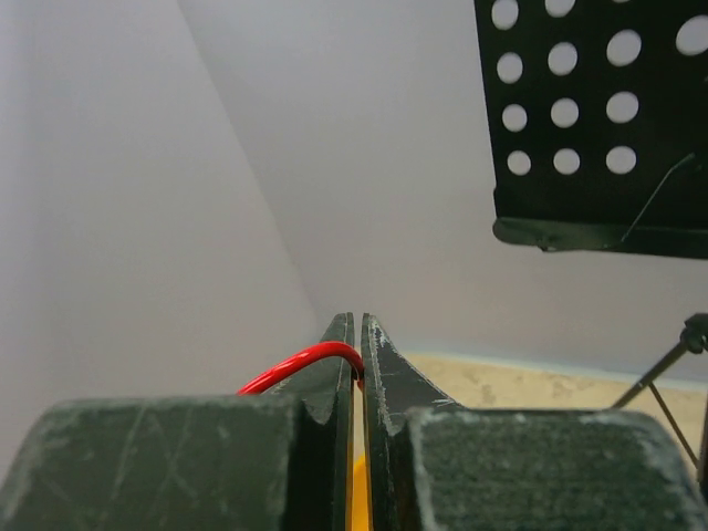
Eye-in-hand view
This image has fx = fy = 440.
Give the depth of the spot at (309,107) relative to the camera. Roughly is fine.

In this image, the depth of the spot at (309,107) is roughly 77 centimetres.

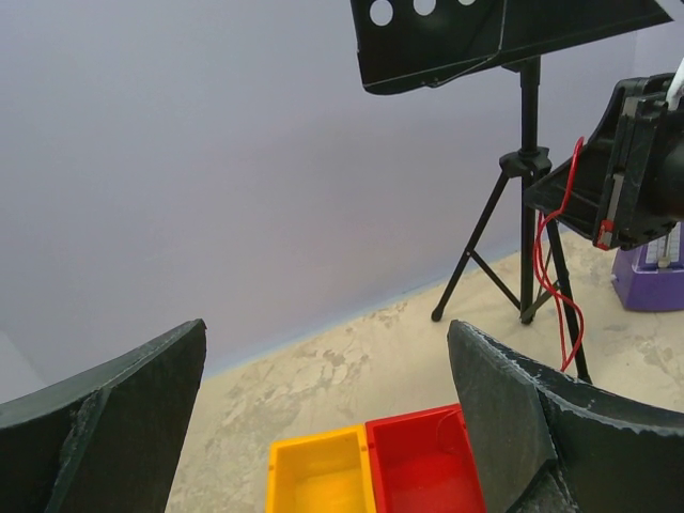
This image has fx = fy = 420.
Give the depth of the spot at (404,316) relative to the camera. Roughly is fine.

In this image, the depth of the spot at (404,316) is roughly 77 centimetres.

